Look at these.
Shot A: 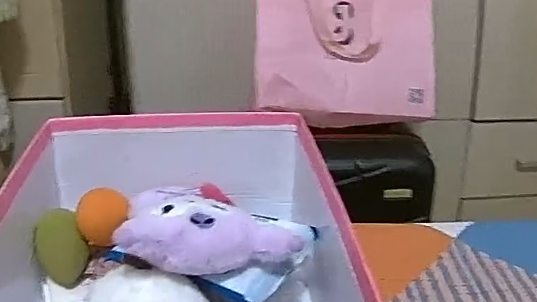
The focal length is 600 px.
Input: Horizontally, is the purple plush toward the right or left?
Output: left
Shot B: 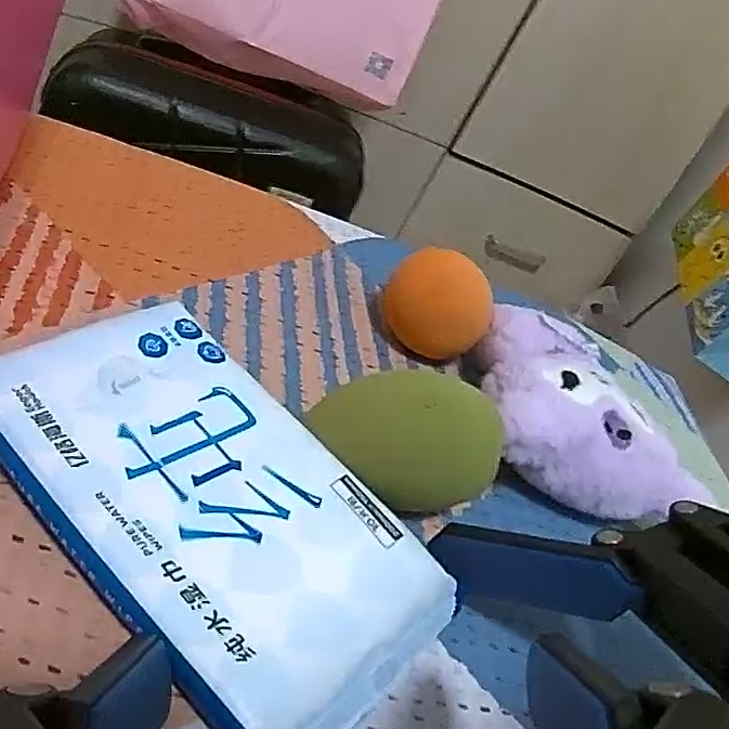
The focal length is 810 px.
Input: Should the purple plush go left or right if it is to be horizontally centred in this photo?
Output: left
